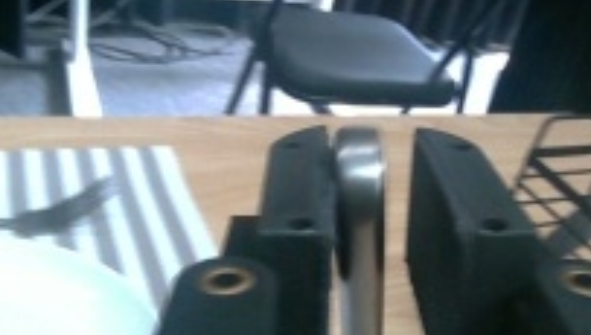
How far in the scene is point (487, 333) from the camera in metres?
0.078

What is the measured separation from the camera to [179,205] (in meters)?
0.437

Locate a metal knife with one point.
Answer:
(359, 295)

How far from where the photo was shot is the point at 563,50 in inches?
57.80

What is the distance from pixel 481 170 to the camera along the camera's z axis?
0.089 meters

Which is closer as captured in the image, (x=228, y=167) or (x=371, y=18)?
(x=228, y=167)

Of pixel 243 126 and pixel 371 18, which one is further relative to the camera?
pixel 371 18

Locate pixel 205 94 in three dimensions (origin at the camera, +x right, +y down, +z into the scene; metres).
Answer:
(-0.266, -0.217, 1.881)

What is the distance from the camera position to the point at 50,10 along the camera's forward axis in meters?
2.029

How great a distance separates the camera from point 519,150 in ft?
2.037

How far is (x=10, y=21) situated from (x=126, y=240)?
1.350 m

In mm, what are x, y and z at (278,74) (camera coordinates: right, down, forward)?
(-30, -164, 1108)

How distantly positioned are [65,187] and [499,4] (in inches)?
36.90

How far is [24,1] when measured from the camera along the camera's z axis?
1.507 m

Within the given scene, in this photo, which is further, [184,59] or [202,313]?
[184,59]

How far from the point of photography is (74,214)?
40.6 centimetres

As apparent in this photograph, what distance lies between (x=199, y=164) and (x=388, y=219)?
0.493 feet

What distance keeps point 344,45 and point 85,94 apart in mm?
770
